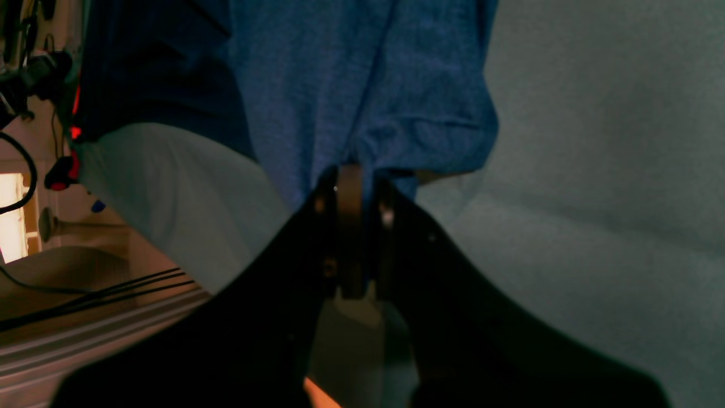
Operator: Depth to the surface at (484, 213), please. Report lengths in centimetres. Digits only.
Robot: 14.6
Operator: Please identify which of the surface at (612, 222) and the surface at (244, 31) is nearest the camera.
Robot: surface at (612, 222)
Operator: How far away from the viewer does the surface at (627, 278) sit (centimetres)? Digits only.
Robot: 11.8
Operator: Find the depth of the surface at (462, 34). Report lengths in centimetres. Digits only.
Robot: 13.0
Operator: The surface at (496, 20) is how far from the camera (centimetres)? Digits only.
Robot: 13.4
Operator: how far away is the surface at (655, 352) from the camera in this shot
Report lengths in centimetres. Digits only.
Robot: 11.4
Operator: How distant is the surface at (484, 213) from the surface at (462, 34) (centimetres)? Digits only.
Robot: 7.9
